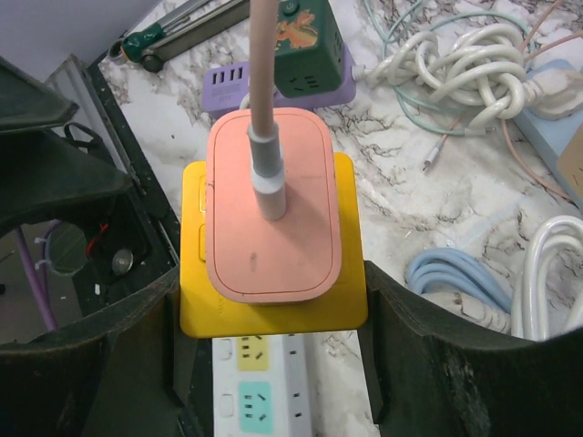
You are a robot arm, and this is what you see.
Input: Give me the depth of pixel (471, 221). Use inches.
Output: Approx. 10.9 inches.
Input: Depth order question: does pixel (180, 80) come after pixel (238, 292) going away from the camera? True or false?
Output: True.
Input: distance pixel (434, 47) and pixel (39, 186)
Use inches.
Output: Approx. 13.0 inches.
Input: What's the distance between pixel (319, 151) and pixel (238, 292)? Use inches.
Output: Approx. 1.2 inches.
